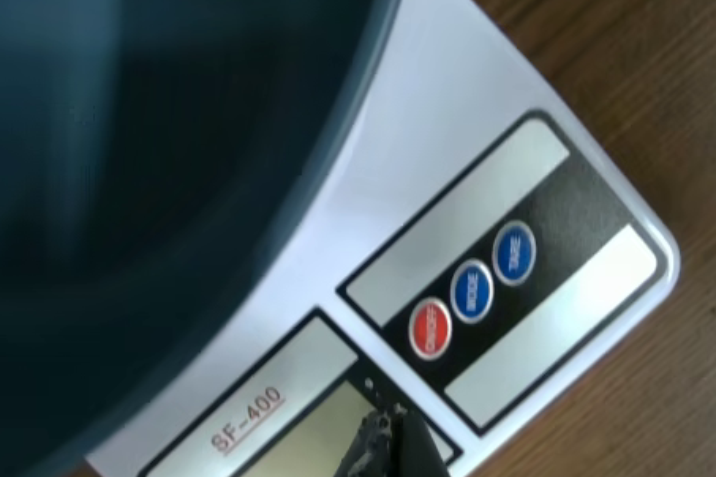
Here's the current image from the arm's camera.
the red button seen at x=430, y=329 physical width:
0.01 m
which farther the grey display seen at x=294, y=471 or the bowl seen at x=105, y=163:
The grey display
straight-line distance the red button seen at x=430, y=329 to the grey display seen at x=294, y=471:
0.05 m
